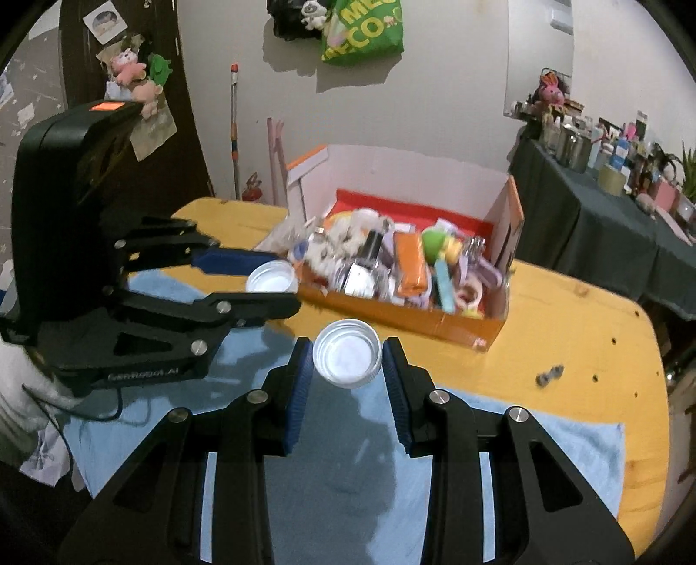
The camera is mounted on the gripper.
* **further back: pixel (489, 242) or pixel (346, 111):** pixel (346, 111)
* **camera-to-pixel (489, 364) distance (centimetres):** 23.1
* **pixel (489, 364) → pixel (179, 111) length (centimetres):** 188.5
